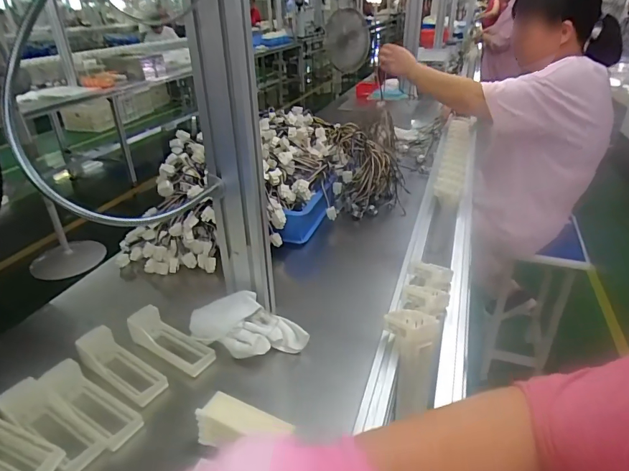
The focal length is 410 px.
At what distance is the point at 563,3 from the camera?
1060 mm

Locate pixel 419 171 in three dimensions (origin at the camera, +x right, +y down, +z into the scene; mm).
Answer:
(374, -226, 1454)

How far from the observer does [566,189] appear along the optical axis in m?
1.22

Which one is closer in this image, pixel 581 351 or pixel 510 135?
pixel 510 135

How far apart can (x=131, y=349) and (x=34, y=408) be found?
15.4 cm

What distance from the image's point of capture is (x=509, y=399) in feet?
1.08

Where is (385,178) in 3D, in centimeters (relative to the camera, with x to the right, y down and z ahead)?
(20.8, -16.8, 120.4)

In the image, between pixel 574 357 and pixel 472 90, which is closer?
pixel 472 90

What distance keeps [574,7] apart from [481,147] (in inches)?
16.28

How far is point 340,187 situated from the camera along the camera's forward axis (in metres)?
1.15

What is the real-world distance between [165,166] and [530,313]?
1477mm

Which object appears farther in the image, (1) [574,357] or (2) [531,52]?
(1) [574,357]

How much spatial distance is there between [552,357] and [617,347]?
0.23 m

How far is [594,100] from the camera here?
104.9cm

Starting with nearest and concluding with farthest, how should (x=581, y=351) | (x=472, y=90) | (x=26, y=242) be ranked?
1. (x=472, y=90)
2. (x=581, y=351)
3. (x=26, y=242)

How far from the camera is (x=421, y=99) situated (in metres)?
2.14

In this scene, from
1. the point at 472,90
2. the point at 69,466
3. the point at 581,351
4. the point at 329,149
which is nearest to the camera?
the point at 69,466

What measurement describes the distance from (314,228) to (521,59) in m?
0.84

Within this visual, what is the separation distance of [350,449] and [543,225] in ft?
4.10

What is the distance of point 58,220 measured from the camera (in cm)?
239.1

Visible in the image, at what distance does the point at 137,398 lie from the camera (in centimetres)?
61.2

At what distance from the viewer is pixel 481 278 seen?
1.52 meters

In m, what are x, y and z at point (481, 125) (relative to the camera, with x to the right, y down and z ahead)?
(0.439, -0.290, 1.076)
